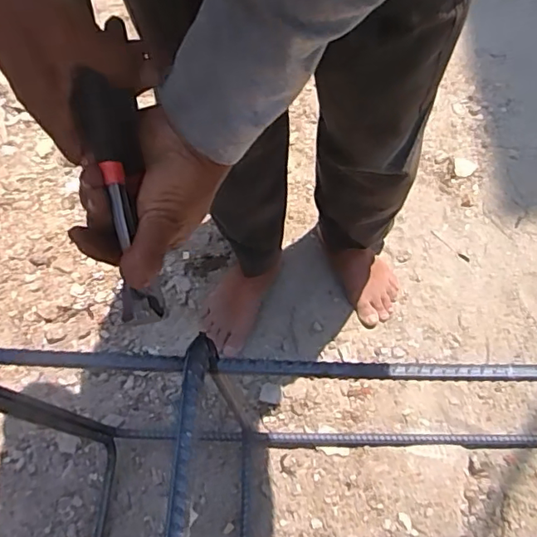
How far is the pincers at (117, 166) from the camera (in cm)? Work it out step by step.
Edges: (88, 67), (152, 322)
True size ≈ 16.8 cm
Size in the image = √((152 − 88)² + (322 − 67)²) = 263 px
Focal length ≈ 540 px
Depth = focal length × true size / size in the image = 540 × 16.8 / 263 = 34.5 cm
